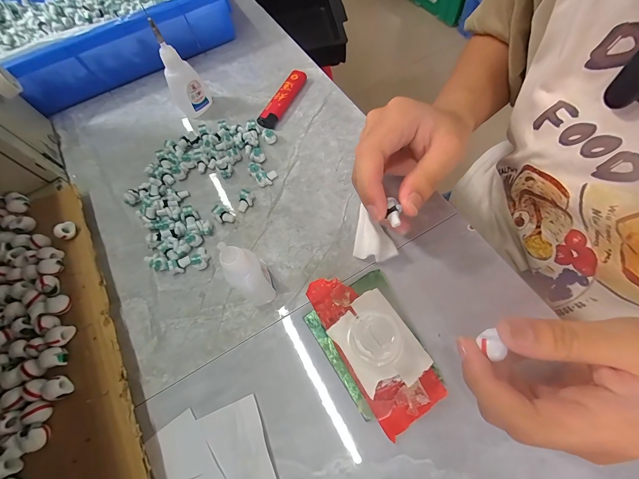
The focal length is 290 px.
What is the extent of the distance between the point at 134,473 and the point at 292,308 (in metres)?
0.133

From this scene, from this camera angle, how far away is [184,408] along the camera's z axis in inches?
7.72

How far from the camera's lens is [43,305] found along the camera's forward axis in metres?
0.215

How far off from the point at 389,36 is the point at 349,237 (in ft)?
5.927

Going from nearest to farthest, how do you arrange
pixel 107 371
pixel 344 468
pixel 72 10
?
1. pixel 344 468
2. pixel 107 371
3. pixel 72 10

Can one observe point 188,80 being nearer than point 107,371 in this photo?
No

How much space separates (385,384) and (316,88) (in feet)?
0.964

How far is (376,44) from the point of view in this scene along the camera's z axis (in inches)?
61.79

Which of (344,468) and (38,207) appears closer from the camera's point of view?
(344,468)

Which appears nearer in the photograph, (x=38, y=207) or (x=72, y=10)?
(x=38, y=207)

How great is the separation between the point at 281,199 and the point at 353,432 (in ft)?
0.606

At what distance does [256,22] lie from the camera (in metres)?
0.389

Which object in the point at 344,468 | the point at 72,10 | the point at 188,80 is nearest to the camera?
the point at 344,468

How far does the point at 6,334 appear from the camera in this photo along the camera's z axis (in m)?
0.208

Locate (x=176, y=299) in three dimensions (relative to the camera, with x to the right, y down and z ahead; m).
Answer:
(-0.115, 0.048, 0.231)

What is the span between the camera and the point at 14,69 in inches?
11.36

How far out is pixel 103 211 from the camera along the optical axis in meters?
0.274

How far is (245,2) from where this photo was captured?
404mm

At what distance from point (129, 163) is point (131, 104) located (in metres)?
0.088

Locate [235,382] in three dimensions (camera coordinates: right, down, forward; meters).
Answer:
(-0.059, 0.100, 0.201)

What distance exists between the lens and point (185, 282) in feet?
0.772

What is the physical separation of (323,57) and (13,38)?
52.6 cm

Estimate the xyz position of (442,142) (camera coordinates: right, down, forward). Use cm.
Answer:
(7.9, -6.2, 18.5)
